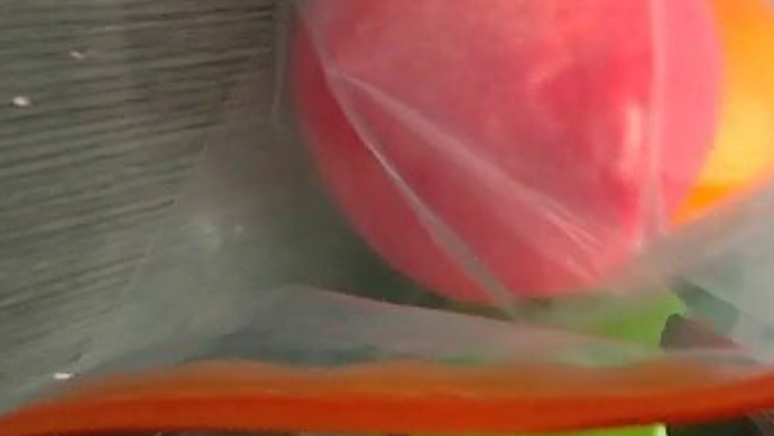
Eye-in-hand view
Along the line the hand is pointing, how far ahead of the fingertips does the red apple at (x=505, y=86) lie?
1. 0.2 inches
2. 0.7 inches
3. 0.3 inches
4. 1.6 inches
4.

